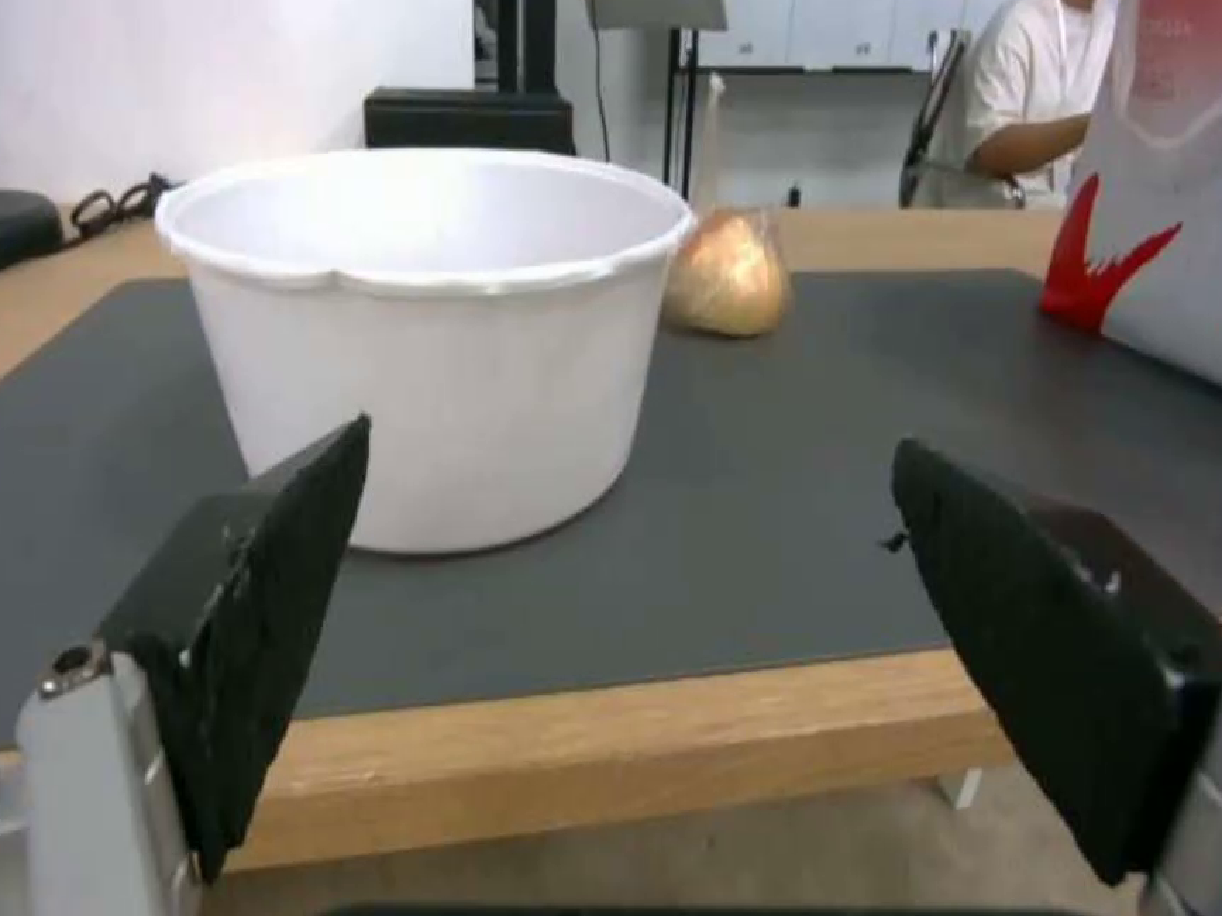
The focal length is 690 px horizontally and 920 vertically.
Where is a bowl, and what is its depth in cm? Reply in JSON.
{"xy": [429, 333], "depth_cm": 22.8}
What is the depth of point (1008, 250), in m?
0.718
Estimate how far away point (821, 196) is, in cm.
316.6
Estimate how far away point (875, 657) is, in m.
0.249
